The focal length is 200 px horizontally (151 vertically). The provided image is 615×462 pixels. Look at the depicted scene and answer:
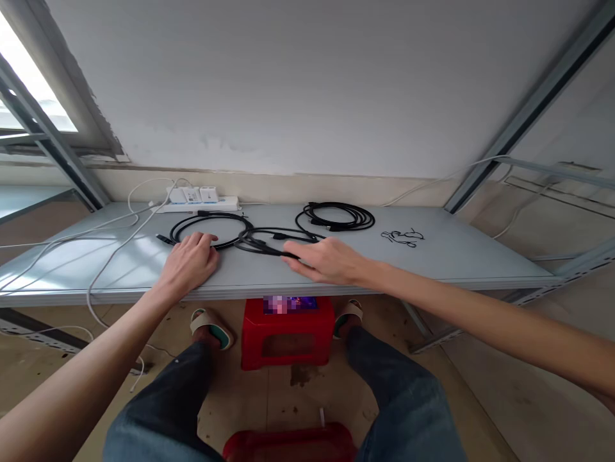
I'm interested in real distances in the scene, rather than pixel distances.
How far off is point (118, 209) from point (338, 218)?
65.1 cm

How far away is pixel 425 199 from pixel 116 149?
0.938m

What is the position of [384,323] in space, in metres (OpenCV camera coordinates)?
(0.406, 0.648, 1.093)

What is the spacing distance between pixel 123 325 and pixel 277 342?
859 millimetres

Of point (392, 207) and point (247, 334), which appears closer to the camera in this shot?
point (247, 334)

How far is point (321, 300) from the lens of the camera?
2.109 ft

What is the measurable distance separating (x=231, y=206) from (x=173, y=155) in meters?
0.227

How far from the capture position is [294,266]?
0.273m

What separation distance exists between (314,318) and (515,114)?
35.47 inches

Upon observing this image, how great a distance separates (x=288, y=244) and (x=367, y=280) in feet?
0.402

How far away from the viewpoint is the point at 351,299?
3.453 ft

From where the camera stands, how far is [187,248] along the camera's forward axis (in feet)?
1.148

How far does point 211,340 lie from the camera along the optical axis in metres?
0.832

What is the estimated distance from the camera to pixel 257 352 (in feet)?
2.254

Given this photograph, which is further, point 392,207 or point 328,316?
point 392,207

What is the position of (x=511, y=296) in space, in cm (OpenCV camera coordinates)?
(53.3, 22.7, 55.6)

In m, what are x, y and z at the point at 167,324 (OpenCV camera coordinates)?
(-0.691, 0.606, 0.973)

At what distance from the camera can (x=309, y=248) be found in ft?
0.847

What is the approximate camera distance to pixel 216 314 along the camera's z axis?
972 mm

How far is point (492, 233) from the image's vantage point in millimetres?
739
